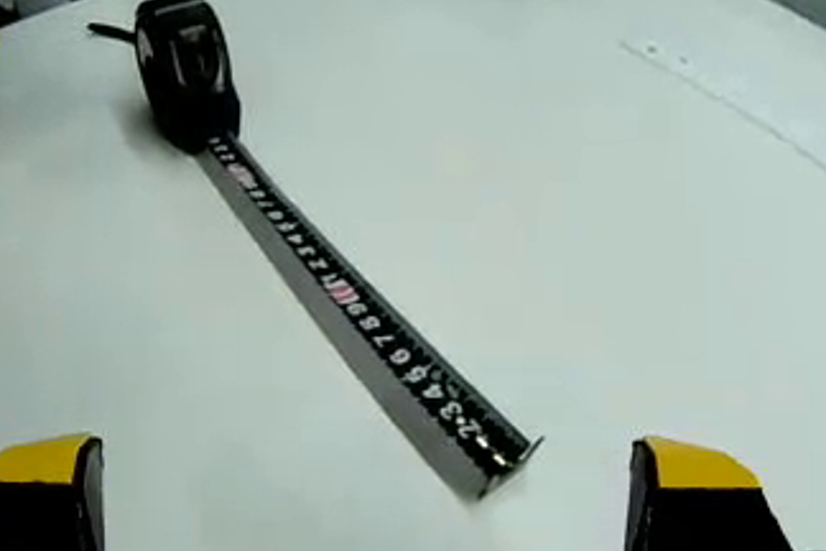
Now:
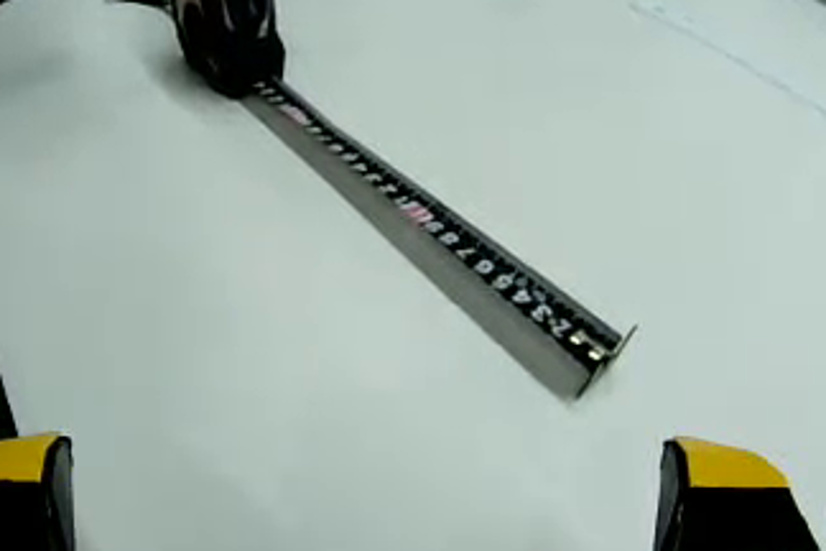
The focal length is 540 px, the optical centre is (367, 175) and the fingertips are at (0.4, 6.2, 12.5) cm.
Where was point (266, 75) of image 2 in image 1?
[222, 130]
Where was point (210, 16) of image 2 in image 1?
[164, 71]
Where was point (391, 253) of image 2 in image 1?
[313, 331]
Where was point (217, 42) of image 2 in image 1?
[171, 96]
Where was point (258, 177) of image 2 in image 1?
[201, 237]
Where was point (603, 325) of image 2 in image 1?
[513, 429]
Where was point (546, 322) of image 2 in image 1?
[454, 421]
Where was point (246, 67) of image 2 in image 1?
[201, 122]
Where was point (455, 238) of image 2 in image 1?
[375, 322]
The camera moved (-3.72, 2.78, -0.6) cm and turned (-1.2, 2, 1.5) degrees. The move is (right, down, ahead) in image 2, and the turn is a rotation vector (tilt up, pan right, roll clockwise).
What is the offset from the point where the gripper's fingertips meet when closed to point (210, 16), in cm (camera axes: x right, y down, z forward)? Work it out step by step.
Same point in image 1: (164, 71)
Lens distortion: small
Corrected for the turn = (164, 71) rotated by (1.2, -2, -1.5) degrees = (138, 63)
Parallax in x = 138 − 210 = -72 px
Pixels from centre = 138 − 367 = -229 px
Depth = (focal length × move right − pixels from centre × move ahead) / parallax = (540 × (-3.72) − (-229) × (-0.6)) / (-72) = (-2008.8 − 137.4) / (-72) = -2146.2 / (-72) = 29.8 cm
Right of the camera ≈ -9.3 cm
Down from the camera ≈ -9.4 cm
From the fingertips = (right, down, depth) − fingertips = (-9.3, -9.4, 29.8) − (0.4, 6.2, 12.5) = (-9.7, -15.6, 17.3) cm
If I closed now, would that point be between the fingertips? no
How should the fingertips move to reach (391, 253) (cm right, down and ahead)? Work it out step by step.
Same point in image 1: (313, 331)
Lens distortion: small
Corrected for the turn = (313, 331) rotated by (1.2, -2, -1.5) degrees = (298, 321)
Parallax in x = 298 − 391 = -93 px
Pixels from centre = 298 − 367 = -69 px
Depth = (focal length × move right − pixels from centre × move ahead) / parallax = (540 × (-3.72) − (-69) × (-0.6)) / (-93) = (-2008.8 − 41.4) / (-93) = -2050.2 / (-93) = 22.0 cm
Right of the camera = (x − centre x) × depth / focal length = (391 − 367) × 22.0 / 540 = 1.0 cm
Down from the camera = (y − centre y) × depth / focal length = (253 − 175) × 22.0 / 540 = 3.2 cm
From the fingertips = (right, down, depth) − fingertips = (1.0, 3.2, 22.0) − (0.4, 6.2, 12.5) = (0.6, -3.0, 9.5) cm
If I closed now, would that point be between the fingertips? no
